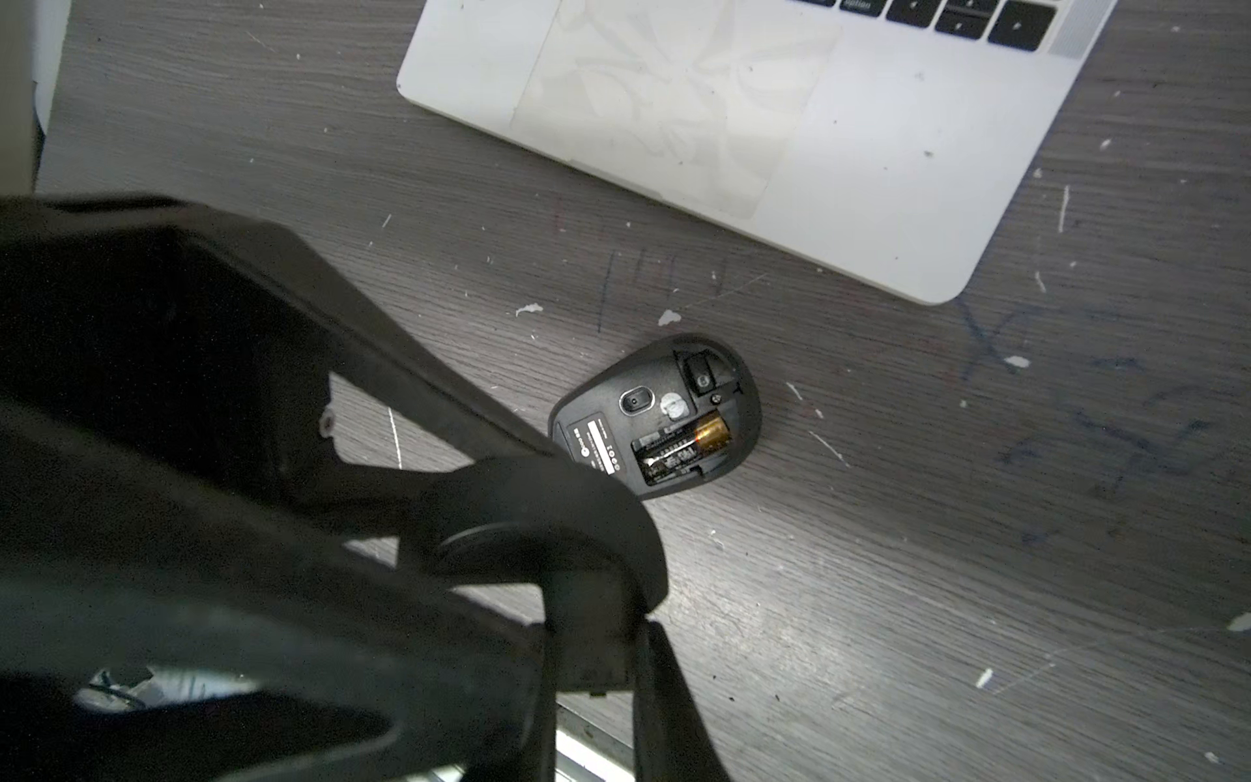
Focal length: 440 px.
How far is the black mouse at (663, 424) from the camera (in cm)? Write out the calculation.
Real size ≈ 6.0 cm
Edges: (622, 359), (701, 485)
Size in pixels = √((701 - 622)² + (485 - 359)²) = 149 px
Distance = focal length × real size / size in pixels = 440 × 6.0 / 149 = 17.7 cm
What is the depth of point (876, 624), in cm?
18.4
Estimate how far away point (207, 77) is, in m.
0.321
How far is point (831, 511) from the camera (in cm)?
19.0
